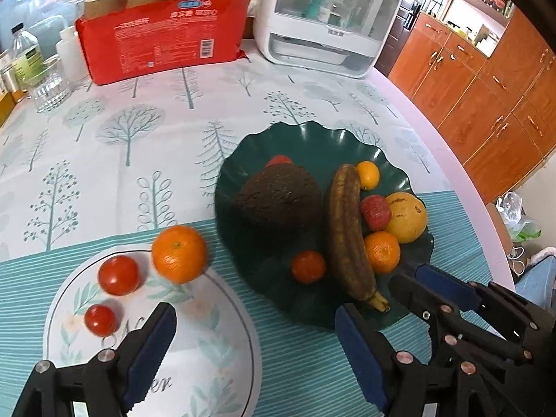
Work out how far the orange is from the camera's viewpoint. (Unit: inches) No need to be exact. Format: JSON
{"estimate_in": 7}
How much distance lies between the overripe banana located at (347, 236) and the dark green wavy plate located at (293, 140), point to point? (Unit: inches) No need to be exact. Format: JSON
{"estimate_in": 5}
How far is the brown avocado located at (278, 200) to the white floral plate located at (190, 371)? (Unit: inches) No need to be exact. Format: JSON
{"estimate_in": 6}
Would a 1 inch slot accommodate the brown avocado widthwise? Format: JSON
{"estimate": false}
